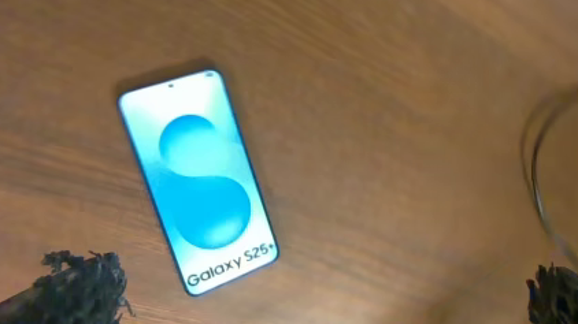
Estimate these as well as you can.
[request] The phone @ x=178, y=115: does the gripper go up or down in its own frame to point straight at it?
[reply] Down
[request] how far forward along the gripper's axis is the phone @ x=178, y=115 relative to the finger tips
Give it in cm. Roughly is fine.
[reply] 22 centimetres
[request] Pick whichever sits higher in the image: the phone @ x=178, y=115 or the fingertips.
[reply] The phone @ x=178, y=115
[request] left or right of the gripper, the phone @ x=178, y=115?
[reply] Left
